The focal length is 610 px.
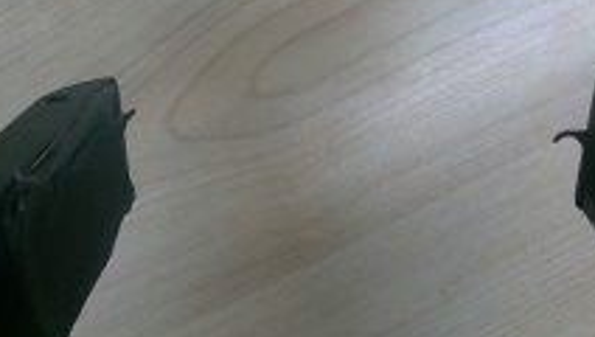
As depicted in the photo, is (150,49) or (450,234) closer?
(150,49)

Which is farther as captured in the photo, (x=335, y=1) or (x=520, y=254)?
(x=520, y=254)

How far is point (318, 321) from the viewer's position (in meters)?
0.162

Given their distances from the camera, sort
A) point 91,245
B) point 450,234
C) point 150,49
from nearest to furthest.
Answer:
point 91,245 < point 150,49 < point 450,234

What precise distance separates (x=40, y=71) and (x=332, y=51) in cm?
6.6

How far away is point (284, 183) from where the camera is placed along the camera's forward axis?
0.491 feet

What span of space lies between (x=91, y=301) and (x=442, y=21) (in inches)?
4.30

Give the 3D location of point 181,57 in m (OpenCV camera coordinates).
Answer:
(-0.027, -0.025, 0.138)

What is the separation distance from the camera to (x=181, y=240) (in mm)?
151

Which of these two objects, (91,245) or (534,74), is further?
(534,74)

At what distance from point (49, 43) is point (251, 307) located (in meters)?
0.080

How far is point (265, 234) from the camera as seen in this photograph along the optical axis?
15.3 centimetres

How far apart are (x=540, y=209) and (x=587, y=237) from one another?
0.017m

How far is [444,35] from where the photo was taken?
0.143 metres

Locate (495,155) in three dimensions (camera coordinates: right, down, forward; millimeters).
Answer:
(50, -3, 154)

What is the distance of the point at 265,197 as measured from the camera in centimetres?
15.0

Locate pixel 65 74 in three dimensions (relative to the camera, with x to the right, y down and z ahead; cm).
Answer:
(-5.2, -2.1, 13.6)

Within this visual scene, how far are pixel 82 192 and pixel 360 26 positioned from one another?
0.260ft

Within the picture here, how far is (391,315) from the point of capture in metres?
0.164

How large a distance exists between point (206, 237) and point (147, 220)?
0.015 metres

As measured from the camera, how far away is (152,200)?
5.79 inches

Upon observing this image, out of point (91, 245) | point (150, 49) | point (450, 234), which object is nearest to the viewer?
point (91, 245)

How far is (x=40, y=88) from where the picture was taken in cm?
13.6
